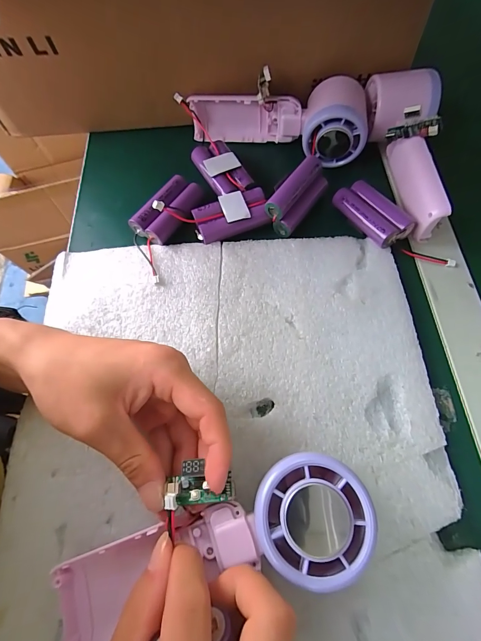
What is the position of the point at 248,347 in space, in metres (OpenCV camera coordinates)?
(0.006, 0.020, 0.240)

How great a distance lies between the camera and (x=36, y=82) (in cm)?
29.4

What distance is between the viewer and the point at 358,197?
0.930 feet

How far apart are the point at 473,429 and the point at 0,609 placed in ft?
1.009

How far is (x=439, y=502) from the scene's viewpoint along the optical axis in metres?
0.198

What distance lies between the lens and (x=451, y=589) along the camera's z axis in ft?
0.597

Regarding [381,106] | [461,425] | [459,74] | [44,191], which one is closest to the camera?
[461,425]

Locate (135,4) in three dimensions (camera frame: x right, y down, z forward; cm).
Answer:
(-8.9, -26.7, 27.8)

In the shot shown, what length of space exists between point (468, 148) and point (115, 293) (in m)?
1.801

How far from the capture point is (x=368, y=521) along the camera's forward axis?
0.152 m

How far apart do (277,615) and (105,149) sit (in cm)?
39.5

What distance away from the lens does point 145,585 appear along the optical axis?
148 mm

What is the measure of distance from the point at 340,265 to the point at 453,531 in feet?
0.629

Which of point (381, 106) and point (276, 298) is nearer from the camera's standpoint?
point (276, 298)

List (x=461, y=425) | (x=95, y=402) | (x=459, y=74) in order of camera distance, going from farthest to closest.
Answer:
(x=459, y=74) > (x=461, y=425) > (x=95, y=402)

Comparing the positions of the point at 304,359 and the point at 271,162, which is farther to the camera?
the point at 271,162

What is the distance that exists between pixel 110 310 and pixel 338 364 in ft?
0.586

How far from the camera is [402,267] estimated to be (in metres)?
0.270

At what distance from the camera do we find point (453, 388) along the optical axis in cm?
23.7

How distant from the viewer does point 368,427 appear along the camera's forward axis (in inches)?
8.59

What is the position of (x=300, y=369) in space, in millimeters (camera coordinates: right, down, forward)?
(43, 35, 234)

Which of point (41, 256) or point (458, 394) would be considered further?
point (41, 256)

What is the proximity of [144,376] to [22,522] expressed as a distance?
12.6 centimetres
